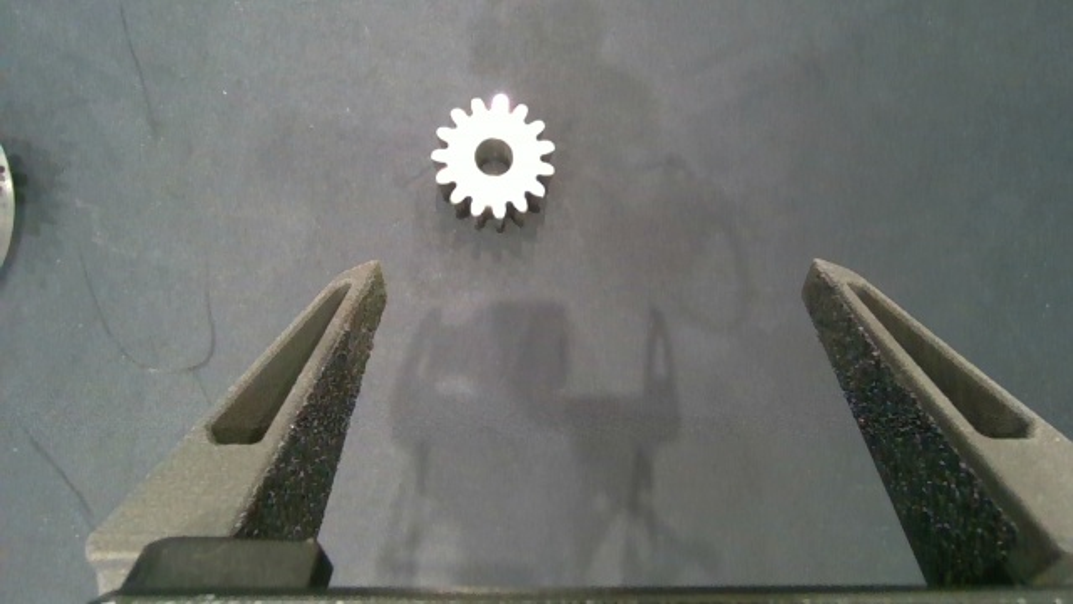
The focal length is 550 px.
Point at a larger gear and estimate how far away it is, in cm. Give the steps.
Location: (478, 143)
Endpoints: (471, 114), (521, 214)
Apparent size = √((521 − 471)² + (214 − 114)²) = 112 px
Physical size ≈ 4.6 cm
Depth = focal length × physical size ÷ apparent size = 550 × 4.6 ÷ 112 = 22.6 cm
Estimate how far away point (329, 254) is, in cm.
24.4
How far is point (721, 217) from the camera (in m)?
0.262
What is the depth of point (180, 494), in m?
0.069
